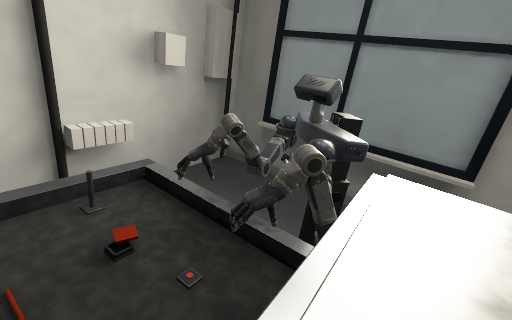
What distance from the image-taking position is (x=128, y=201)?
1.091 metres

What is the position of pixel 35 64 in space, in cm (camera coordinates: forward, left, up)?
(189.7, 167.5, 72.5)

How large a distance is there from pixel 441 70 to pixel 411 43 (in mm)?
378

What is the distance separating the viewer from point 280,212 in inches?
109.46

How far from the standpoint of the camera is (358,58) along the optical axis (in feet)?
8.961

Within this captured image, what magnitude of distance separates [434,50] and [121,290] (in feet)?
9.774

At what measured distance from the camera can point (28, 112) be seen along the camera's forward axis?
195.3 centimetres

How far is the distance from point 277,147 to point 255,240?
0.463 meters

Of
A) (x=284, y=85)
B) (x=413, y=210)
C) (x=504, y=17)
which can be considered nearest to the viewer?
(x=413, y=210)

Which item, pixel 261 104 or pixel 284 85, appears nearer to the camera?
pixel 284 85

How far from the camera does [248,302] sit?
0.716 metres

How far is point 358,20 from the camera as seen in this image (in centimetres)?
265.2

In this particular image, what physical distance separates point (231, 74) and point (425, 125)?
2.384 meters

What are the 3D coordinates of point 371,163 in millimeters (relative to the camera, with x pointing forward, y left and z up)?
(2943, -1361, -41)

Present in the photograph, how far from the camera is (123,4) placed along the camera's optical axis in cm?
224.7

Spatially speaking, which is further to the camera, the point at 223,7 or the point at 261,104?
the point at 261,104

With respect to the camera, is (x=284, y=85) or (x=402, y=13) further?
(x=284, y=85)

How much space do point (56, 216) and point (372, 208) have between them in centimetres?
109.3

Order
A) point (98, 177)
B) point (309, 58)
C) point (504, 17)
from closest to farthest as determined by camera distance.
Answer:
point (98, 177) < point (504, 17) < point (309, 58)

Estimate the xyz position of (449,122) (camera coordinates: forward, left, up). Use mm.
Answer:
(2399, -1859, 360)

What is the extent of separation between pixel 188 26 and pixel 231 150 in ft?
6.176

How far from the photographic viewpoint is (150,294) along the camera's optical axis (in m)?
0.696

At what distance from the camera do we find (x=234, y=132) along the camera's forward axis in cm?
87.7
